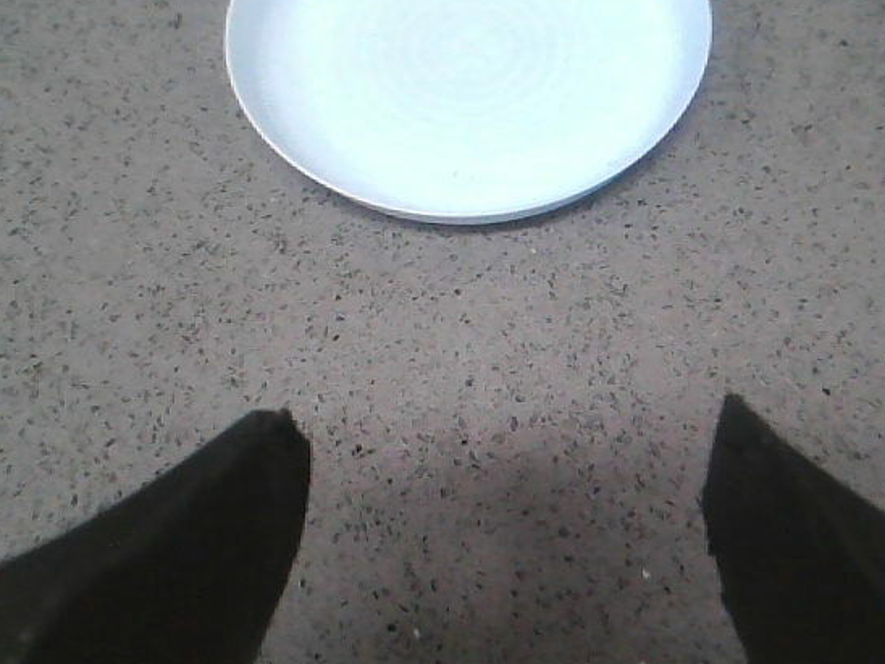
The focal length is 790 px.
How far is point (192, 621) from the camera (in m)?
0.09
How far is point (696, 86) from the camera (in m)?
0.29
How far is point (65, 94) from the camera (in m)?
0.32
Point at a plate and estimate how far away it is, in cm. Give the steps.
Pixel: (444, 79)
Endpoints: (231, 80), (698, 80)
Span in pixels = 698 - 231 = 467 px
Real span ≈ 17.1 cm
Depth = focal length × real span / span in pixels = 790 × 17.1 / 467 = 28.9 cm
